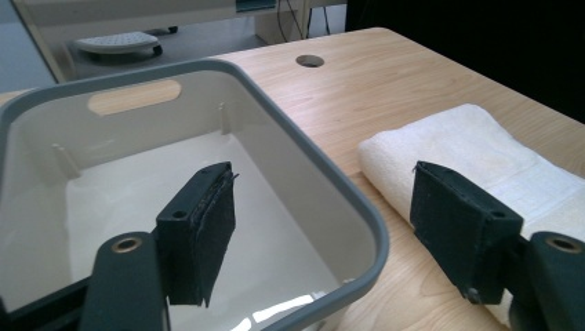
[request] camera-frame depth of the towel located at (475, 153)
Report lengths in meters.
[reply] 0.285 m
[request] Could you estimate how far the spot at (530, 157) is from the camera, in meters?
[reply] 0.290 m
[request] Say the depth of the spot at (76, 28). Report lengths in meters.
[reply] 1.142 m
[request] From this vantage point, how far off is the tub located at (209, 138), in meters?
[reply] 0.346 m
